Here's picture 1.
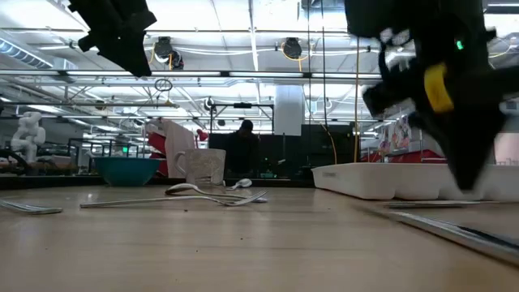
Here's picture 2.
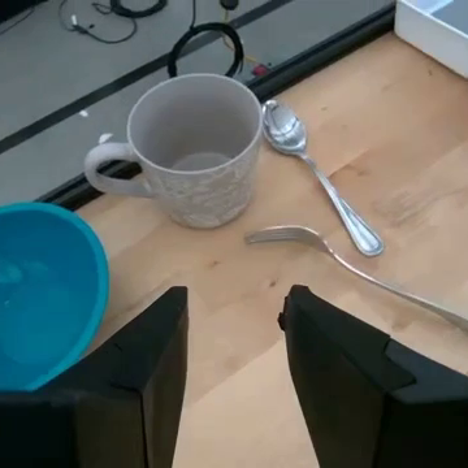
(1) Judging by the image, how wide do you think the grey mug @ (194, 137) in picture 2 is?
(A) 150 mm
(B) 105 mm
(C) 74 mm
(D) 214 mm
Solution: B
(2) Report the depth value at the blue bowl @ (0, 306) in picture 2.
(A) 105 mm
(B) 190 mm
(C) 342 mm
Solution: C
